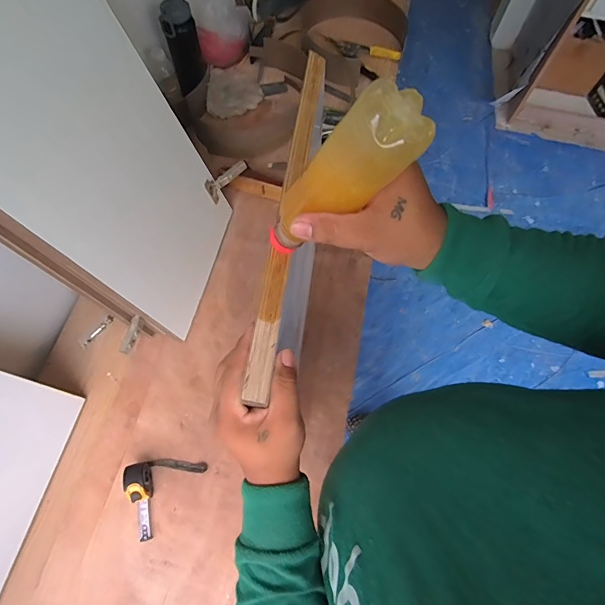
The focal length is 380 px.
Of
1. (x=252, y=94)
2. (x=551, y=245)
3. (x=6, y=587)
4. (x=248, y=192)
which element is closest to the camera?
(x=551, y=245)

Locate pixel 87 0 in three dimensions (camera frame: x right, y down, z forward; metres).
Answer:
(-0.287, -0.404, 0.514)

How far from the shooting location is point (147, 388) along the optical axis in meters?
0.764

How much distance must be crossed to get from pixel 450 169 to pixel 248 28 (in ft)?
3.378

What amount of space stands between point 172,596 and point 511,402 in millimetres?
646

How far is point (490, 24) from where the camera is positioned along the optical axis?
7.030 ft

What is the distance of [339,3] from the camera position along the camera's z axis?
1.272 m

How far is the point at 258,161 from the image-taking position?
0.946 meters

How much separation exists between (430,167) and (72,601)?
1.840 m

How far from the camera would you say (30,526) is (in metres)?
0.664

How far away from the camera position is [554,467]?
20.8cm

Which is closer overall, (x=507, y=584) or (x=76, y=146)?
(x=507, y=584)

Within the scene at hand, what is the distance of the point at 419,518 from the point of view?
254 mm

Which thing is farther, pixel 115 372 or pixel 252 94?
pixel 252 94

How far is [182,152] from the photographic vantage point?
73.3 cm

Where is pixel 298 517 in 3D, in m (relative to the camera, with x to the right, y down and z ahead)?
(-0.004, 0.186, 0.332)

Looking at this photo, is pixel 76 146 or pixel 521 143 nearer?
pixel 76 146

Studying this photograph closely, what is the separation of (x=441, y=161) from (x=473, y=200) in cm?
23.1

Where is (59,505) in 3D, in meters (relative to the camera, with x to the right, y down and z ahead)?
(-0.428, 0.357, 0.676)

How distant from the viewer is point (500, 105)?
1835mm

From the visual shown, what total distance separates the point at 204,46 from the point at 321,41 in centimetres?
32.9

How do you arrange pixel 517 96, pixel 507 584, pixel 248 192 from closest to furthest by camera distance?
pixel 507 584 → pixel 248 192 → pixel 517 96

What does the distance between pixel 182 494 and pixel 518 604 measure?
2.063 feet
